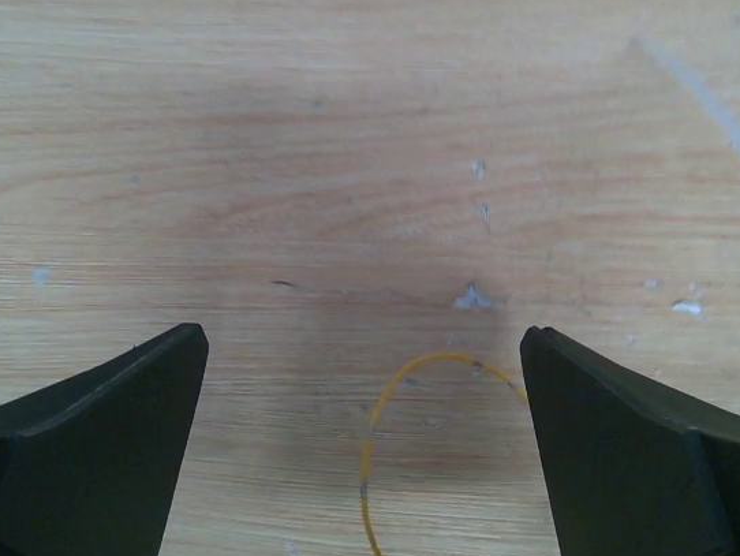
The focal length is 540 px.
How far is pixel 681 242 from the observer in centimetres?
17.0

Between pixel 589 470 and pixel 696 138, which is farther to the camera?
pixel 696 138

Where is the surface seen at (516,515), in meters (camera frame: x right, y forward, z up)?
(0.043, 0.157, -0.070)

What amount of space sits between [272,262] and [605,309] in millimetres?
106

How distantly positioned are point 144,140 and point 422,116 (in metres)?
0.10

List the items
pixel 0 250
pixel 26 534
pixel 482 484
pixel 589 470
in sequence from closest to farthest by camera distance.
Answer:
pixel 26 534 < pixel 589 470 < pixel 482 484 < pixel 0 250

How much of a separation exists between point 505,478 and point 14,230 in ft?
0.59

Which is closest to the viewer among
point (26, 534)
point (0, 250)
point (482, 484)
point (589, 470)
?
point (26, 534)

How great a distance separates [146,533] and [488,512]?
96 mm

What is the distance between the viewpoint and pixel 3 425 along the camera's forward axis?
0.251 feet

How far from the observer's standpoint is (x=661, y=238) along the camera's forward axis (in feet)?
0.56

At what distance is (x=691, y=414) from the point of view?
8.4 centimetres

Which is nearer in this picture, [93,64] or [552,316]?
[552,316]

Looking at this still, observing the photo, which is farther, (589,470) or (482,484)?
(482,484)

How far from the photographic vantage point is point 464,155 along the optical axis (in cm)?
17.8

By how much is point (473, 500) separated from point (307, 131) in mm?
129

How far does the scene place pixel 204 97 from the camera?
0.19 metres

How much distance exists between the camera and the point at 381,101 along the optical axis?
0.18m

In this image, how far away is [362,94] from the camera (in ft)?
0.60

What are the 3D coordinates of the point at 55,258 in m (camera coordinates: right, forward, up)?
(-0.106, 0.177, 0.006)

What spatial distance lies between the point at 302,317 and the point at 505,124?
93mm

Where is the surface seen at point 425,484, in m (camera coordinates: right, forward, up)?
(0.016, 0.159, -0.061)

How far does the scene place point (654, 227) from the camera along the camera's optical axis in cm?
17.1
